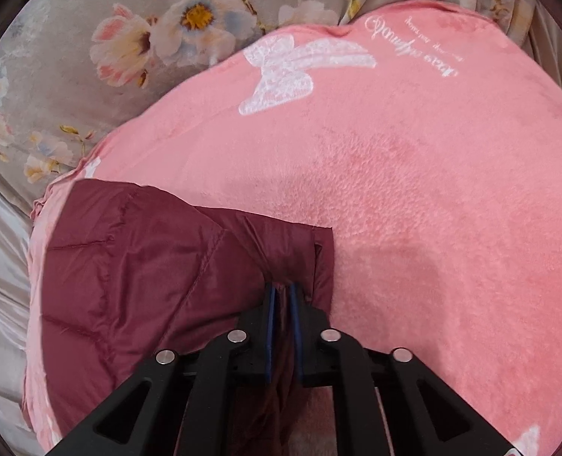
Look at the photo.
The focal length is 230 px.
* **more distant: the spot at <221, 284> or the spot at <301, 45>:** the spot at <301, 45>
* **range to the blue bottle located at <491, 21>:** not visible
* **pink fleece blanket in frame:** YES
